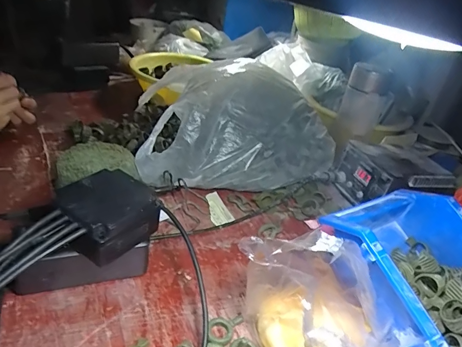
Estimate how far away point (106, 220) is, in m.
0.330
